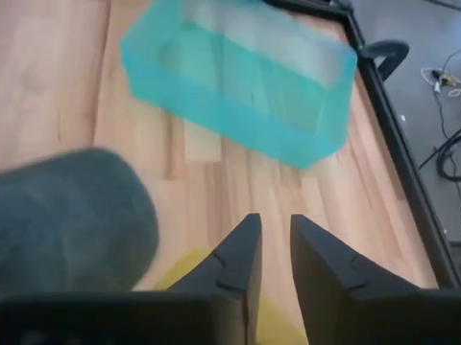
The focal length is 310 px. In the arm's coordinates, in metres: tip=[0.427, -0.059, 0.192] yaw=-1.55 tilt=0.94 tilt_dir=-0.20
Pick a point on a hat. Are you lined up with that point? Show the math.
Hat: pixel (41, 230)
Going straight down, the gripper lands at: (193, 307)
Offset right in the image ≈ -0.119 m
Offset up in the image ≈ 0.037 m
Image right, in the arm's axes = (cos(yaw), sin(yaw)) = (cos(-1.55), sin(-1.55)) = (0.021, -1.000)
Image up, in the arm's axes = (-sin(yaw), cos(yaw)) = (1.000, 0.021)
Move = offset right × image right + offset up × image up = -0.119 × (0.021, -1.000) + 0.037 × (1.000, 0.021) = (0.035, 0.120) m
Target = tip + move = (0.427, -0.059) + (0.035, 0.120) = (0.462, 0.061) m
Length of the move = √(0.035² + 0.120²) = 0.125 m
Lined up (within 0.02 m)? 0.125 ≥ 0.02, so no
